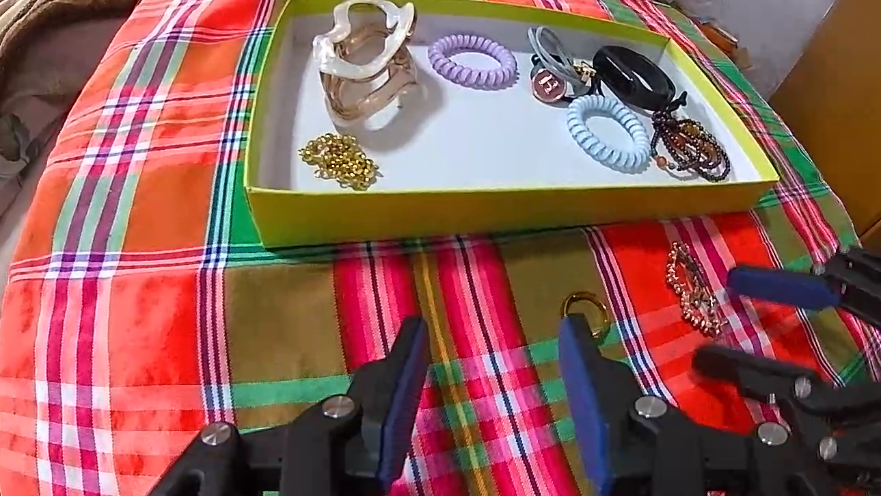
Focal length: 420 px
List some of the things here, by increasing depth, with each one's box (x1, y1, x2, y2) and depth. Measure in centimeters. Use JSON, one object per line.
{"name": "gold chain", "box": [299, 133, 379, 191], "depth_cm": 17.4}
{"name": "beaded bracelet", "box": [666, 241, 724, 338], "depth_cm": 19.3}
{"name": "light blue coil hair tie", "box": [566, 94, 651, 173], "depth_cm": 22.0}
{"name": "purple coil hair tie", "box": [428, 34, 517, 90], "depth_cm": 23.5}
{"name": "beaded bracelet", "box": [651, 112, 731, 182], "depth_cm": 25.3}

